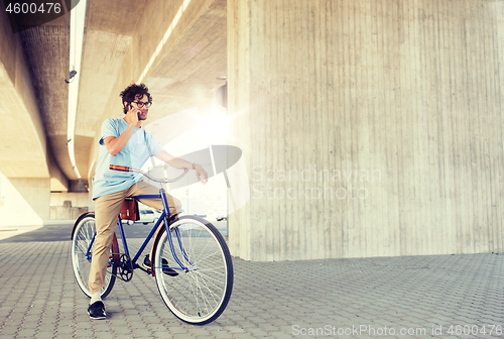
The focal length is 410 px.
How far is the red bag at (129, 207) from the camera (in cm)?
324.6
